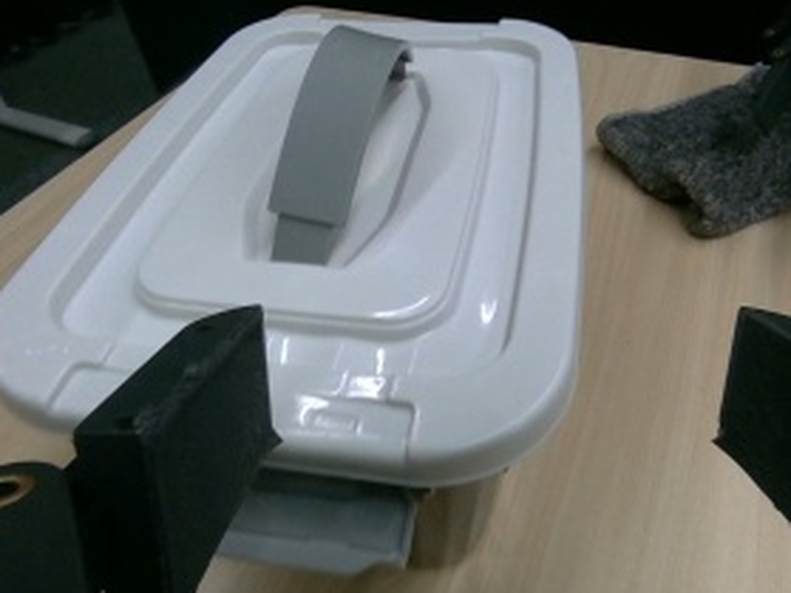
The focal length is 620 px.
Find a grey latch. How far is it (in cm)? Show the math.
Pixel: (361, 58)
Endpoints: (286, 130), (362, 160)
Apparent size = √((362 - 286)² + (160 - 130)²) = 82 px
Actual size ≈ 2.5 cm
Depth = focal length × actual size / apparent size = 620 × 2.5 / 82 = 18.9 cm
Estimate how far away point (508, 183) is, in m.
0.220
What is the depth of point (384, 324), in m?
0.169
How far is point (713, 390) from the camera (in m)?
0.309
